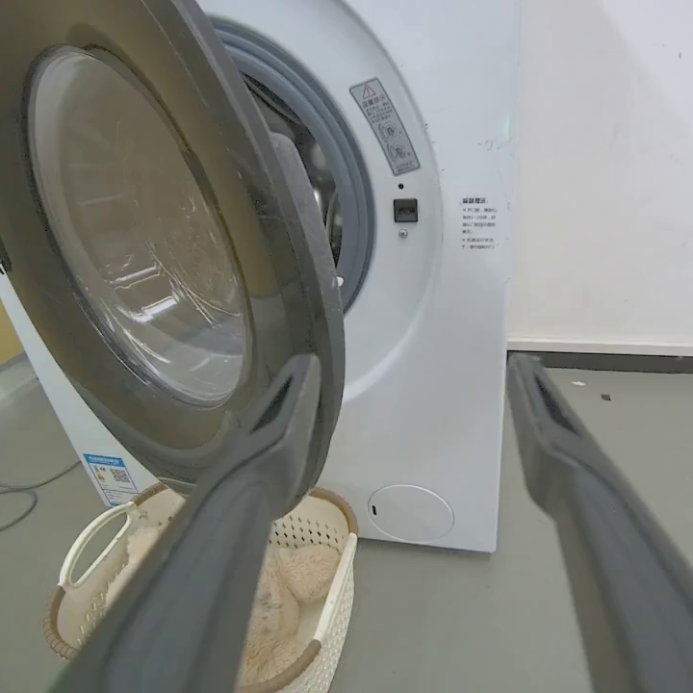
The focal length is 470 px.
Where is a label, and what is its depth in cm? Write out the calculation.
Location: (371, 94)
Edge pixels: (362, 82), (410, 170)
Span in pixels = √((410 − 362)² + (170 − 82)²) = 100 px
Physical span ≈ 8.1 cm
Depth = focal length × physical span / span in pixels = 470 × 8.1 / 100 = 38.1 cm
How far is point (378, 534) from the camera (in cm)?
65.2
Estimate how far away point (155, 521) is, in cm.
60.2
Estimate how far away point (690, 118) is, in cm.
77.8
